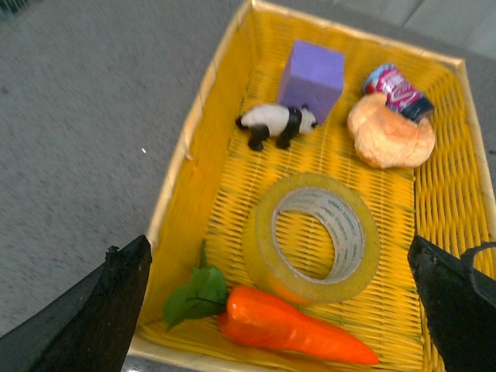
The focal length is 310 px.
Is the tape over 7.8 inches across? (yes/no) No.
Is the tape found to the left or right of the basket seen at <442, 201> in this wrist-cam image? Left.
